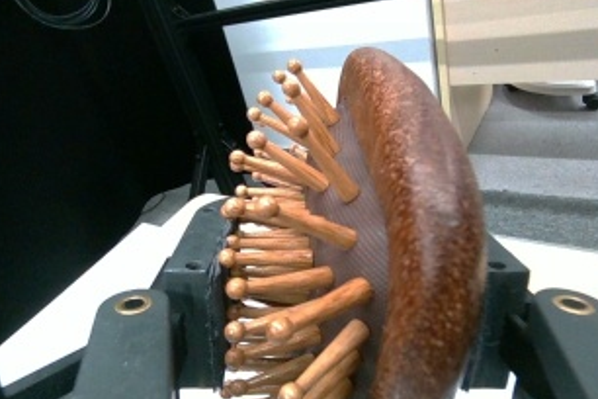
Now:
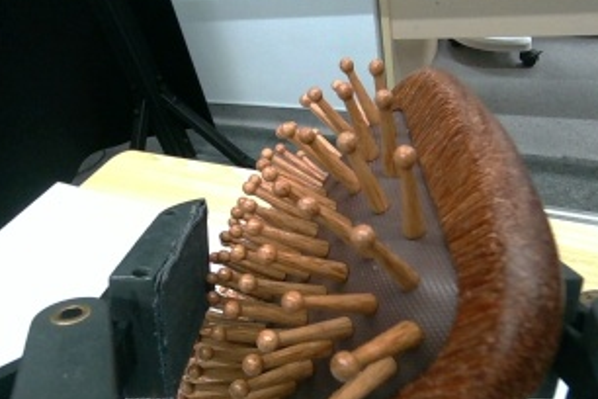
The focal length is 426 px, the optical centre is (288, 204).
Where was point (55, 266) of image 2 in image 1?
hidden
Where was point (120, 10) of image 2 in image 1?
[188, 64]
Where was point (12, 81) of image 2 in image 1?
[89, 129]
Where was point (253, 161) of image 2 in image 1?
hidden
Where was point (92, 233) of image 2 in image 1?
hidden
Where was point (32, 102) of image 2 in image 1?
[105, 148]
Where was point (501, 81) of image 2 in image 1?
[564, 124]
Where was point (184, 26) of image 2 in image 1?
[244, 77]
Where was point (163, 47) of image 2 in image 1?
[225, 97]
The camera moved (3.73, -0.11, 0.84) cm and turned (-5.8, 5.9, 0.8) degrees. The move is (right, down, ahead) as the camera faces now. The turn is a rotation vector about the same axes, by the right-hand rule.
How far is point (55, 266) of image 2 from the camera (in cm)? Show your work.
In image 1: hidden, so can't triangulate
Depth ≈ 39.9 cm
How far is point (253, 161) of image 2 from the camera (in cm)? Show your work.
In image 1: hidden, so can't triangulate
Depth ≈ 152.3 cm
